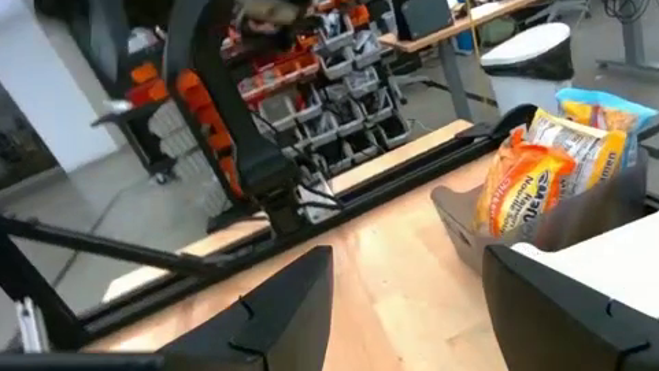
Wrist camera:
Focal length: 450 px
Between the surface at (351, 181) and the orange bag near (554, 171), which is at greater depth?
surface at (351, 181)

